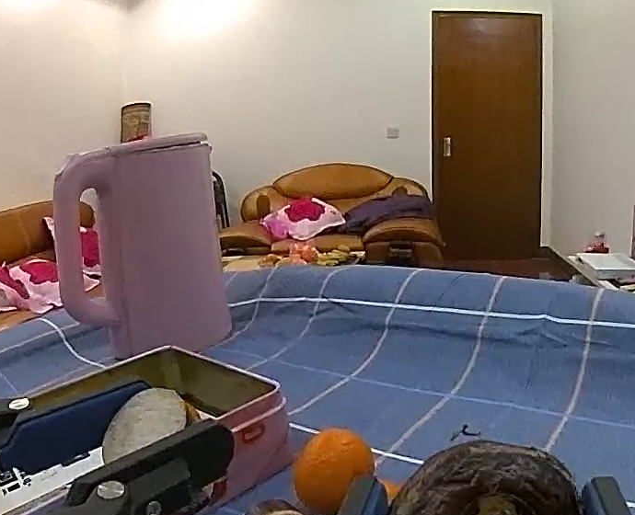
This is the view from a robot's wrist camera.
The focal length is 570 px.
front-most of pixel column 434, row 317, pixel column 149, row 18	Pixel column 434, row 317.
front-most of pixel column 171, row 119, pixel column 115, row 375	Pixel column 115, row 375.
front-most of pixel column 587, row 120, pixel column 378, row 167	Pixel column 587, row 120.
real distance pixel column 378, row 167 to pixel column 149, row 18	2.49 meters.
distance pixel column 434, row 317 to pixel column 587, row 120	3.30 meters.
